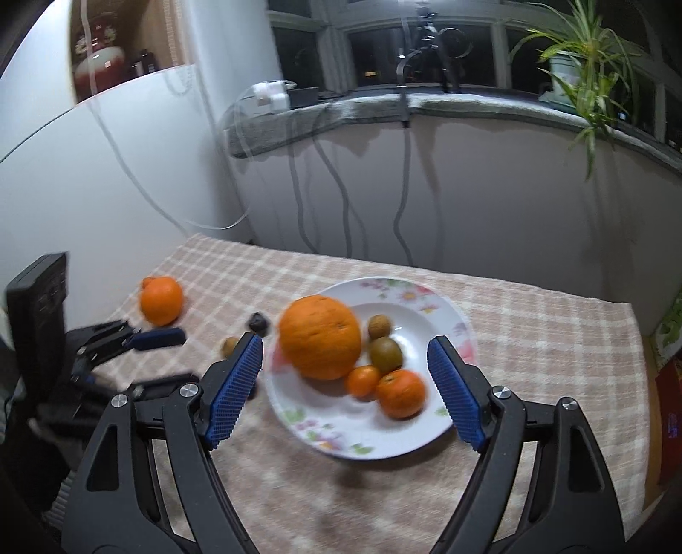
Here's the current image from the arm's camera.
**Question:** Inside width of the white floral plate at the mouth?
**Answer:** 167 mm.

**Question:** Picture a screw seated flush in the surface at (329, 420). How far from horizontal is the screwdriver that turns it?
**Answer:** 50°.

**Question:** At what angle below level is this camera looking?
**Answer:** 40°.

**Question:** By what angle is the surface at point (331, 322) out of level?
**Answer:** 41°.

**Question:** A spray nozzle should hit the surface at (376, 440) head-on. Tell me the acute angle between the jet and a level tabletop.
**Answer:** 53°.

